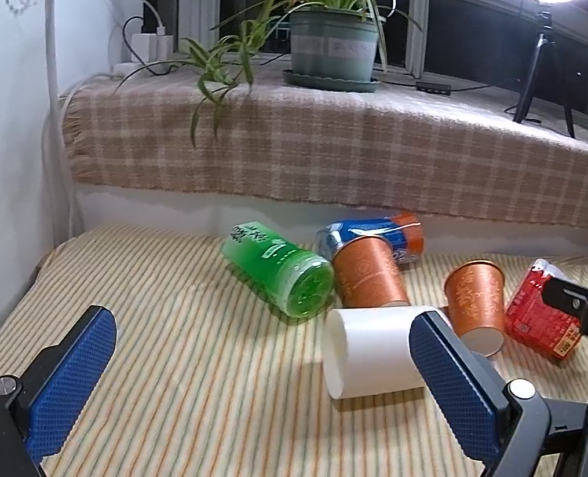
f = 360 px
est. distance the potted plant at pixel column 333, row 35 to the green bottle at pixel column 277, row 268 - 333 millimetres.
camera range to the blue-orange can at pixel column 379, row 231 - 411 millimetres.
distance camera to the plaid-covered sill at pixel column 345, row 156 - 429 millimetres.
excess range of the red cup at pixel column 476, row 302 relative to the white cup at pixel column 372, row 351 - 68 millimetres.
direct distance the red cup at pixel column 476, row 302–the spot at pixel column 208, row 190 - 350 millimetres.
